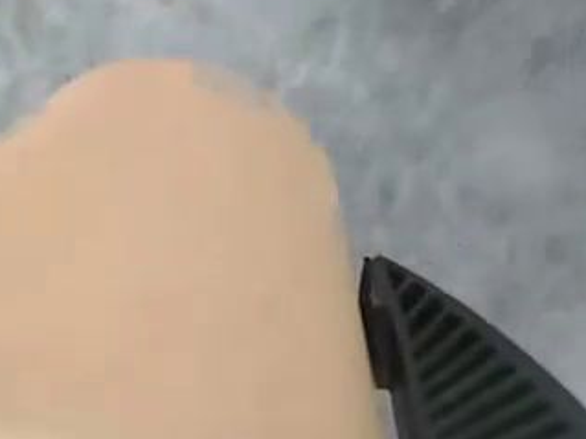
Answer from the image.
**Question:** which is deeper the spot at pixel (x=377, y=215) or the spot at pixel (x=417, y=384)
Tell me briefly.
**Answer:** The spot at pixel (x=377, y=215) is further away.

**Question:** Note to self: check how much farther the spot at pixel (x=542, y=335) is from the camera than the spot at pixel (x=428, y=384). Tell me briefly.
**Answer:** The spot at pixel (x=542, y=335) is 17.2cm farther back.

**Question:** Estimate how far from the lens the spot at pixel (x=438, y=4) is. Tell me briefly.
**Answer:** 24.5cm, roughly.

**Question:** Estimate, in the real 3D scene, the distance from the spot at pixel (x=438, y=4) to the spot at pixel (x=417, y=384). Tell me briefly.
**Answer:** Straight line: 17.0cm.

